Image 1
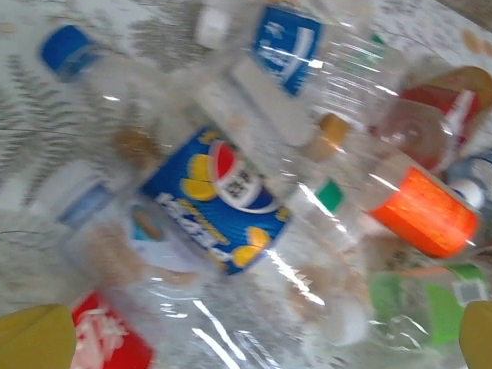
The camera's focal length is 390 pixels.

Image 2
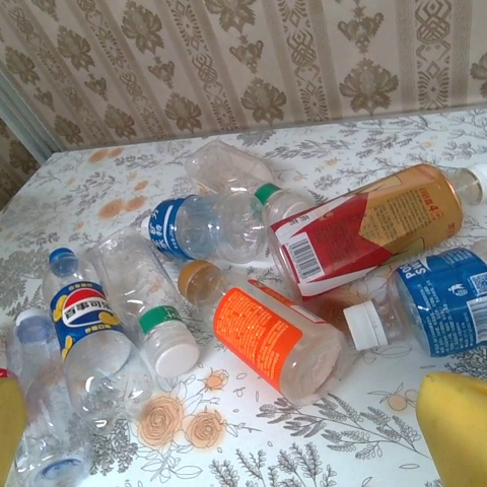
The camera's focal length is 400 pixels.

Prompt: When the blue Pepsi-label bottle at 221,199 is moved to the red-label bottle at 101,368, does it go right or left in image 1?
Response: Left.

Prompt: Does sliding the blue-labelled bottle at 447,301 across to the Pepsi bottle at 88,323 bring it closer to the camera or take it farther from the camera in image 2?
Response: Farther.

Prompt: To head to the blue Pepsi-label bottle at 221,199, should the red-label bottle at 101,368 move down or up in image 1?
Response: Up.

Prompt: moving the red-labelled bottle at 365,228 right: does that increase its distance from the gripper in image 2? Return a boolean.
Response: True

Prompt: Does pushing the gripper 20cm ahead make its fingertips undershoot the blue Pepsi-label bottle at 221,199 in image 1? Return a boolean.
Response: False

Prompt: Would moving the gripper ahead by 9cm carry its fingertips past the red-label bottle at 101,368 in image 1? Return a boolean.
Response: True

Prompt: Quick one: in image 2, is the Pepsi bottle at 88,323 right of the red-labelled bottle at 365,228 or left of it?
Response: Left.

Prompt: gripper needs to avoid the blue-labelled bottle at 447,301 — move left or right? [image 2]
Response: Left.

